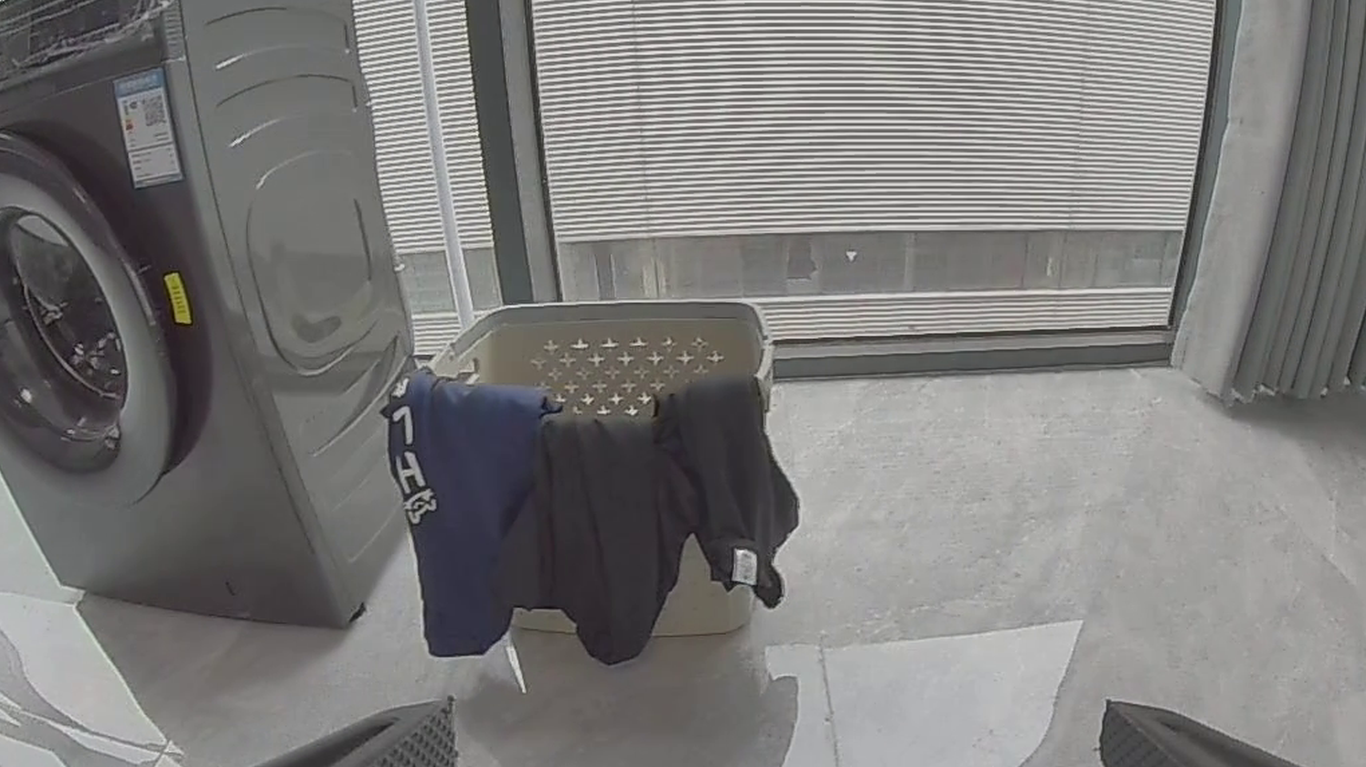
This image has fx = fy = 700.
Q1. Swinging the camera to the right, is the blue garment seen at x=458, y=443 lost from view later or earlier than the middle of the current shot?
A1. earlier

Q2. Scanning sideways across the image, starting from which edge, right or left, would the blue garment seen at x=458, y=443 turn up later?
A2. right

